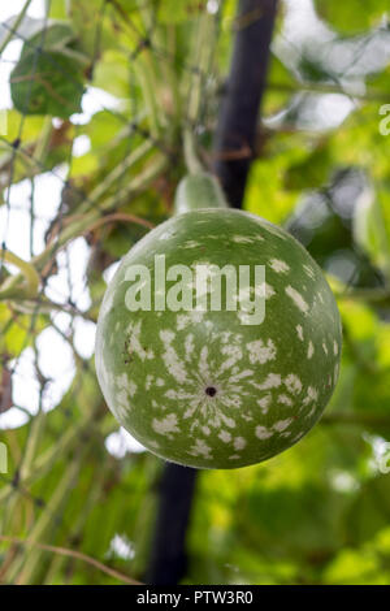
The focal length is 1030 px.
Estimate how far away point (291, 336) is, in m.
0.66
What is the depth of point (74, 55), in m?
0.94
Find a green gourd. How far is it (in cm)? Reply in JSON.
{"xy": [219, 351], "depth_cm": 64.5}
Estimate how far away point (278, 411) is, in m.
0.66
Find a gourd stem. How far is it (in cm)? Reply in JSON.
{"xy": [191, 154], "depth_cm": 88.8}
